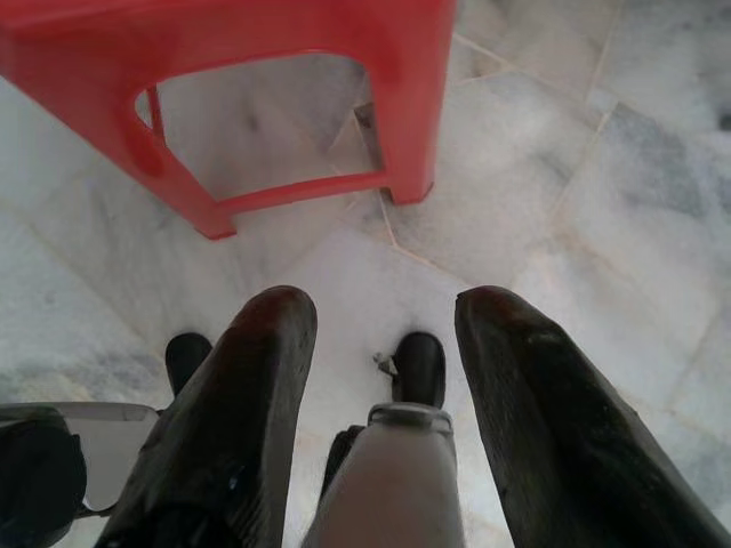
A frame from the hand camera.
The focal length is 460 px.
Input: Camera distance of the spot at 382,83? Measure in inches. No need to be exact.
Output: I'd estimate 12 in.
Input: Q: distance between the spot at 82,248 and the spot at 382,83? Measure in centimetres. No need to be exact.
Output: Somewhere around 57 cm.
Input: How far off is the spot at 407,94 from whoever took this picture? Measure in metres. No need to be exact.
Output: Its depth is about 0.33 m.
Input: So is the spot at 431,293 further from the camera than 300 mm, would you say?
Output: Yes.
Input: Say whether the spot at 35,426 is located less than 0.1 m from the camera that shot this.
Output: No.
